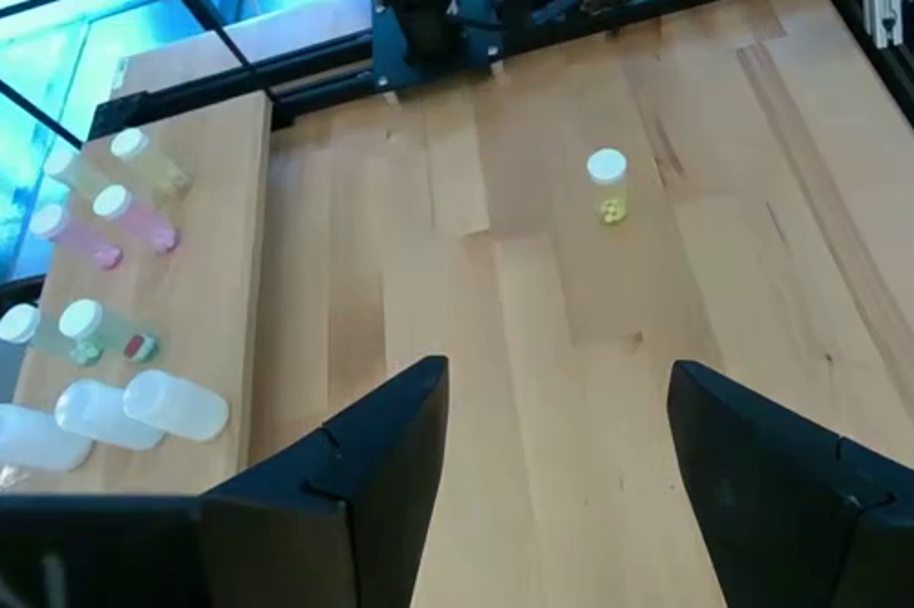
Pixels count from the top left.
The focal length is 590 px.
**Reading the image from left to right, which do you come to first, the yellowish bottle at x=605, y=161 or the cap at x=21, y=318?**
the cap

**To push the cap at x=21, y=318 away from the yellowish bottle at x=605, y=161, which side of the cap at x=21, y=318 does my hand go on, right or left, from the camera's view?**
right

**Reading the picture downward from its upper edge, which comes last, the yellowish bottle at x=605, y=161 or the cap at x=21, y=318?**
the cap

**Sweeping a ruler's edge bottom-to-top across the picture, which object does it meet first, the yellowish bottle at x=605, y=161 or the cap at x=21, y=318?**
the cap

